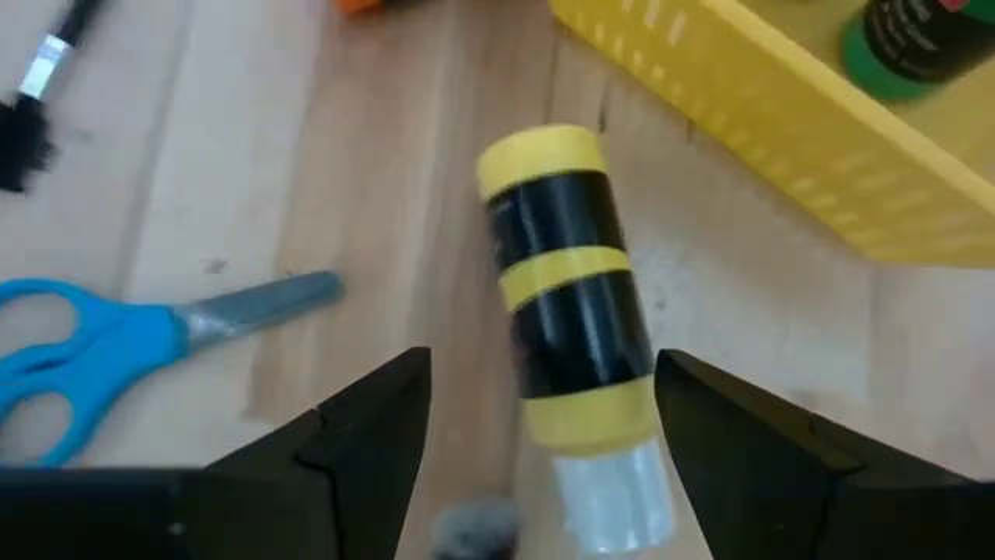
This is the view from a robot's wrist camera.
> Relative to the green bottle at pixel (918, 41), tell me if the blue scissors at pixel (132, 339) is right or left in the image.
left
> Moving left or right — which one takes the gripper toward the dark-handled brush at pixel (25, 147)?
left
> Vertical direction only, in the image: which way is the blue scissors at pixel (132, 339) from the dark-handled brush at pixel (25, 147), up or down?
down
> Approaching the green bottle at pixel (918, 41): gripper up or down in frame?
up
